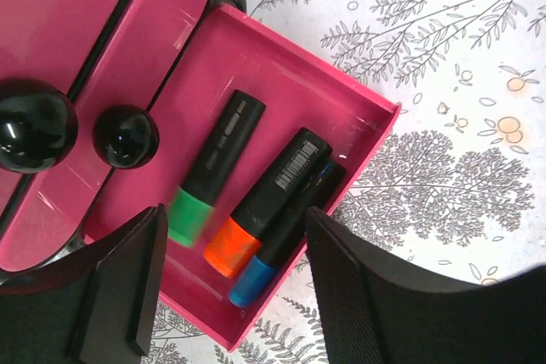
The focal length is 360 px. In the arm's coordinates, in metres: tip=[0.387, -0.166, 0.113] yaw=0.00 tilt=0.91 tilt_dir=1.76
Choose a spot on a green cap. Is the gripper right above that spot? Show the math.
Green cap: at (189, 212)
Where the gripper would land: (266, 197)
Error right in the picture ≈ -0.051 m
Error up in the picture ≈ -0.011 m
Picture right, in the arm's axes = (cos(yaw), sin(yaw)) = (cos(0.00), sin(0.00)) = (1.000, 0.000)
Picture up, in the arm's axes = (-sin(yaw), cos(yaw)) = (0.000, 1.000)
Move = error right · picture right + error up · picture up = -0.051 · (1.000, 0.000) + (-0.011) · (0.000, 1.000) = (-0.051, -0.011) m
Goal = tip + move = (0.387, -0.166) + (-0.051, -0.011) = (0.336, -0.177) m
Length of the move = √((-0.051)² + (-0.011)²) = 0.052 m
Lined up (within 0.02 m)? 0.052 ≥ 0.02, so no
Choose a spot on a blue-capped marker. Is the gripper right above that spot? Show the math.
Blue-capped marker: at (284, 236)
Where the gripper would land: (266, 197)
Error right in the picture ≈ 0.012 m
Error up in the picture ≈ -0.022 m
Picture right, in the arm's axes = (cos(yaw), sin(yaw)) = (cos(0.00), sin(0.00)) = (1.000, 0.000)
Picture up, in the arm's axes = (-sin(yaw), cos(yaw)) = (0.000, 1.000)
Move = error right · picture right + error up · picture up = 0.012 · (1.000, 0.000) + (-0.022) · (0.000, 1.000) = (0.012, -0.022) m
Goal = tip + move = (0.387, -0.166) + (0.012, -0.022) = (0.399, -0.188) m
Length of the move = √(0.012² + (-0.022)²) = 0.025 m
Lined up (within 0.02 m)? 0.025 ≥ 0.02, so no
